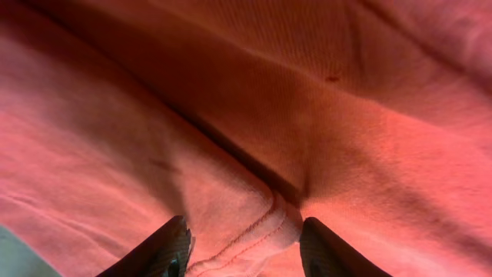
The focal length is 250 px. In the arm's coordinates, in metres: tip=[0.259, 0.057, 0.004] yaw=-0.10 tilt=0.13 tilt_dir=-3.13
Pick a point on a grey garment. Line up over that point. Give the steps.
Grey garment: pixel (21, 264)
Spot straight below the gripper: (245, 218)
Error right in the picture: about -0.145 m
Error up in the picture: about -0.069 m
Picture right, in the arm's axes = (cos(yaw), sin(yaw)) = (cos(-0.10), sin(-0.10)) = (0.995, -0.100)
Picture up, in the arm's axes = (-sin(yaw), cos(yaw)) = (0.100, 0.995)
Move = error right * picture right + error up * picture up = -0.145 * (0.995, -0.100) + (-0.069) * (0.100, 0.995) = (-0.151, -0.054) m
Target = tip + move = (0.259, 0.057) + (-0.151, -0.054) = (0.108, 0.003) m
Length of the move = sqrt((-0.151)^2 + (-0.054)^2) = 0.160 m
Lined up already (within 0.02 m)? 0.160 >= 0.02, so no
